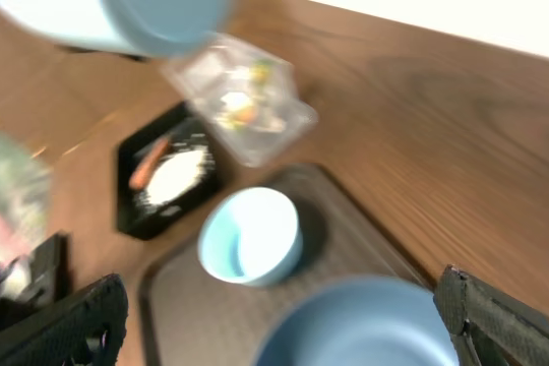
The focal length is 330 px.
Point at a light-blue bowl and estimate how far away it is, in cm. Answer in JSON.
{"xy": [251, 235], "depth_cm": 43.0}
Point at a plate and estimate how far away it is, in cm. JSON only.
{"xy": [366, 324], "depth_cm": 29.0}
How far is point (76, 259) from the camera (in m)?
0.576
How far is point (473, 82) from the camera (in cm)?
43.2
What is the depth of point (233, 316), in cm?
37.4
